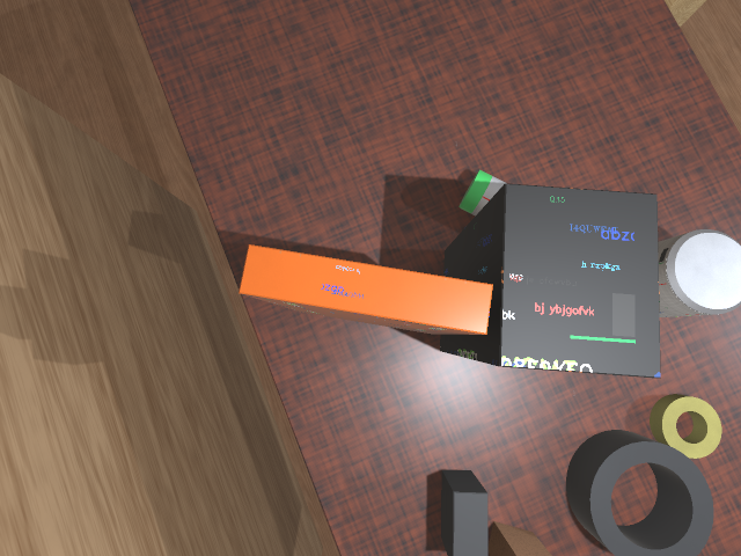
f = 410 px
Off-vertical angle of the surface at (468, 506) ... 90°
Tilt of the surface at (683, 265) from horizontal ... 0°
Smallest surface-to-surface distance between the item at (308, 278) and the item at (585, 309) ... 8 mm
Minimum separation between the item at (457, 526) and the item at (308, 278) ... 141 mm
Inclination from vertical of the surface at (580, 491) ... 0°
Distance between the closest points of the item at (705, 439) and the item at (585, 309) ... 143 mm
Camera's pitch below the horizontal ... 82°
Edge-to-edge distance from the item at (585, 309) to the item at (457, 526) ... 121 mm
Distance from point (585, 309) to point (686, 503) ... 299 mm
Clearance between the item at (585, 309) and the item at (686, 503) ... 104 mm
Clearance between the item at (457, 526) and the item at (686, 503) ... 99 mm
